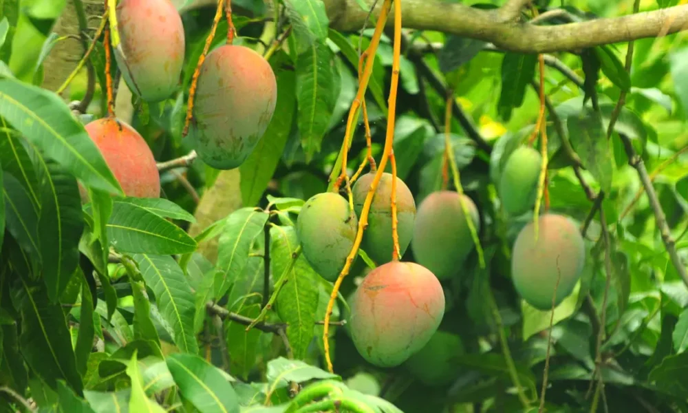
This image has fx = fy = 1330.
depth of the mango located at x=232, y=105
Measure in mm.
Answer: approx. 1166 millimeters
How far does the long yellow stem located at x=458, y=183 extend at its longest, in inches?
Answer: approx. 8.1 inches
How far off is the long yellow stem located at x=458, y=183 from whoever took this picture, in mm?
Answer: approx. 1499 millimeters
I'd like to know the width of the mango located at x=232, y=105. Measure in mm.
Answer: approx. 68 millimeters
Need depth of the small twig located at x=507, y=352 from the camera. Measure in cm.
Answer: approx. 180.0 centimeters
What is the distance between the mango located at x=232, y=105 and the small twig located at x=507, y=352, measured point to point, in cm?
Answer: approx. 76.5 centimeters
